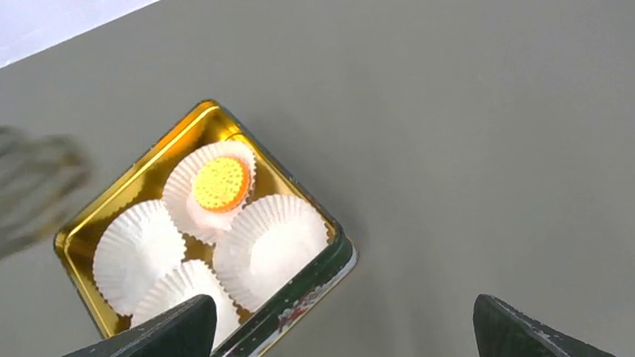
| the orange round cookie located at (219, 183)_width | 4.9 cm |
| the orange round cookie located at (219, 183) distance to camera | 35.5 cm |
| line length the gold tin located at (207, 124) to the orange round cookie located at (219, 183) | 5.0 cm |
